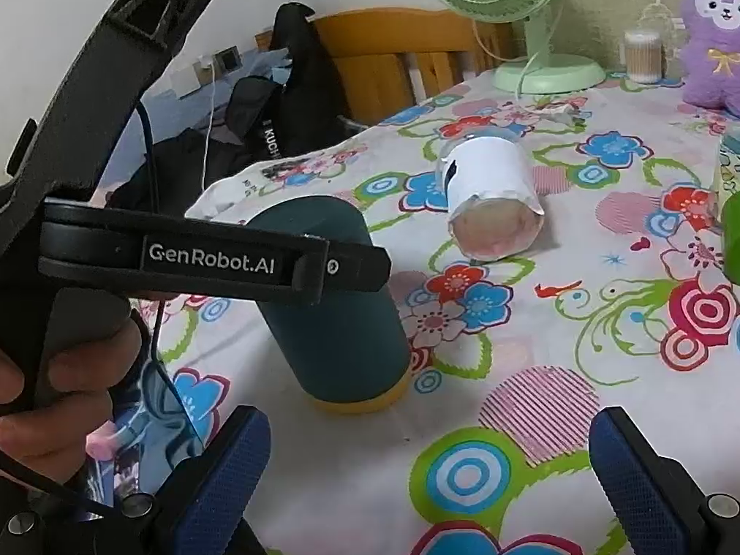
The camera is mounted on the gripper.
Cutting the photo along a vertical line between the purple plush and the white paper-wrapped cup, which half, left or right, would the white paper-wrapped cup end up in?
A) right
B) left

B

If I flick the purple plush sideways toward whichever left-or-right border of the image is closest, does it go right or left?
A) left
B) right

B

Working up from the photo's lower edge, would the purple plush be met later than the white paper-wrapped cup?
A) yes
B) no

A

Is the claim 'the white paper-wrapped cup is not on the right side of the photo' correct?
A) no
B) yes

A

